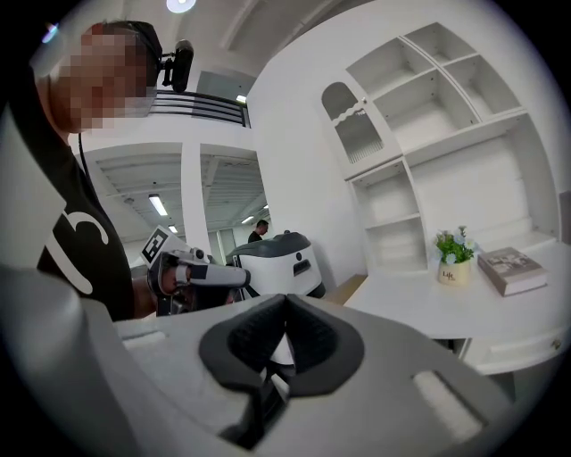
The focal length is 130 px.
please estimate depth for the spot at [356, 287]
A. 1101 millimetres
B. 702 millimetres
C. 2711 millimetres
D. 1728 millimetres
B
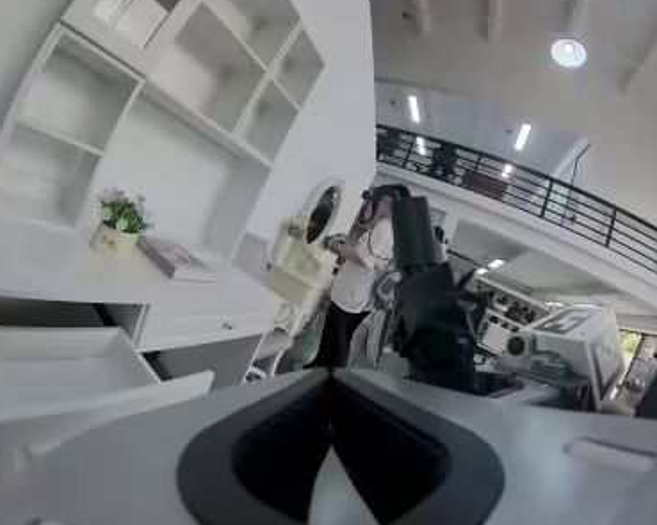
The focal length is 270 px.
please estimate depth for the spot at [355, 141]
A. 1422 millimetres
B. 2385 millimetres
B
